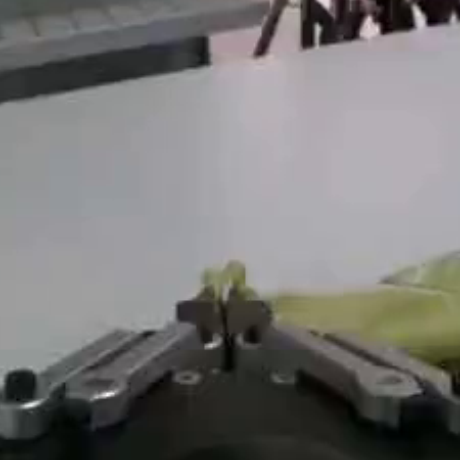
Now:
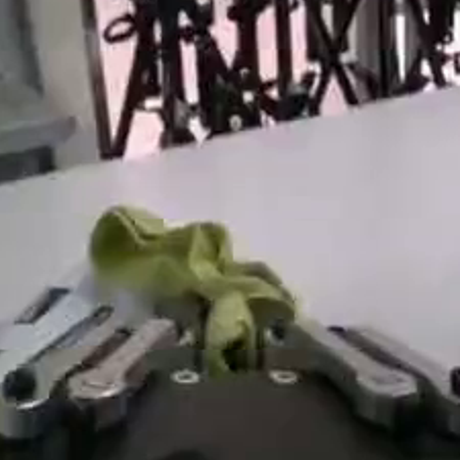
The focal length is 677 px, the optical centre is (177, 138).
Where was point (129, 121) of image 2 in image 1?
[277, 16]
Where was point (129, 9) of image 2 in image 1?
out of view
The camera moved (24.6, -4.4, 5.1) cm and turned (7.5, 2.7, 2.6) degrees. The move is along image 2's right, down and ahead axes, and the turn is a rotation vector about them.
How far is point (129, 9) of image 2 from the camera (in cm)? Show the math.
Match in image 1: out of view, so can't triangulate
Depth by eye ≈ 138.0 cm
